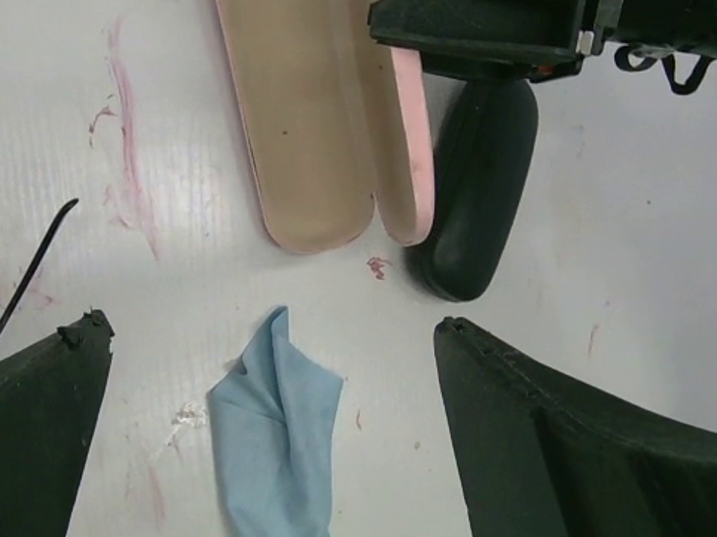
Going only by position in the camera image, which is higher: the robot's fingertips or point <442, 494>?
the robot's fingertips

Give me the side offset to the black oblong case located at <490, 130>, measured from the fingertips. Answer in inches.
right 4.9 in

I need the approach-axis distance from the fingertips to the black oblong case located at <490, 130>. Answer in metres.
0.210 m

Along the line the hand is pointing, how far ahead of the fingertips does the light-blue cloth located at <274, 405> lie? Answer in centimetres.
5.6 cm

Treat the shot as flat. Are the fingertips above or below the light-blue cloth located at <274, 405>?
above

